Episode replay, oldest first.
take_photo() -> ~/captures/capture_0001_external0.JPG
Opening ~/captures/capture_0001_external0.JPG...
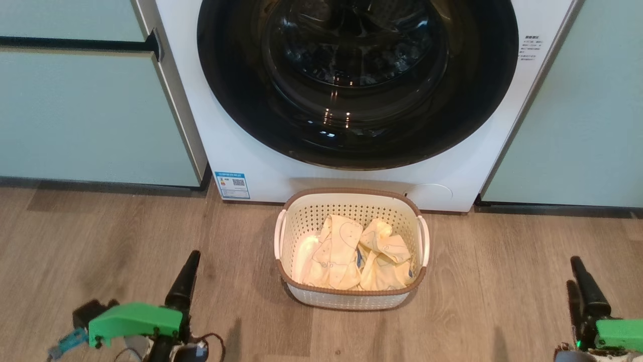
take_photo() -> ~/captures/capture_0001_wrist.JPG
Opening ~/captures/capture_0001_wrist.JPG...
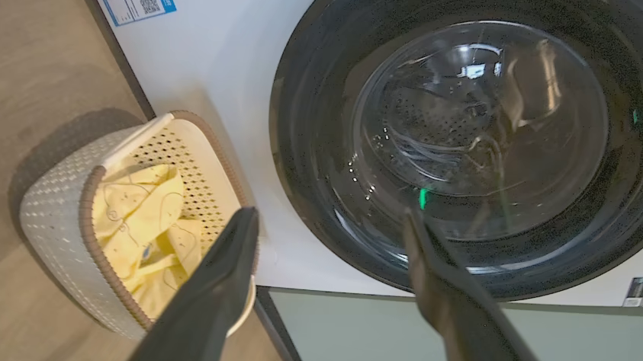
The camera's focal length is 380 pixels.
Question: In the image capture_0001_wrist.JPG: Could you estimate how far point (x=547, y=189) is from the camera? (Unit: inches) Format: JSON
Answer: {"answer_in": 18}

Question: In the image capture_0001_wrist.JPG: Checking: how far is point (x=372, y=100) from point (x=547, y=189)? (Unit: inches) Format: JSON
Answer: {"answer_in": 10}

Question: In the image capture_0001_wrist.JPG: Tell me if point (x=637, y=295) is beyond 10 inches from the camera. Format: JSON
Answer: {"answer": true}

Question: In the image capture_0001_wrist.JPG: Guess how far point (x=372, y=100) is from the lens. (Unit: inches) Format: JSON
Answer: {"answer_in": 18}

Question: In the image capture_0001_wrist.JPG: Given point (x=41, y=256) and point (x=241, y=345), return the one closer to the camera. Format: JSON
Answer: {"answer": "point (x=41, y=256)"}

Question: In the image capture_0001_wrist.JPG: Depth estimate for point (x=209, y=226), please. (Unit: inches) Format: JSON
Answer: {"answer_in": 24}

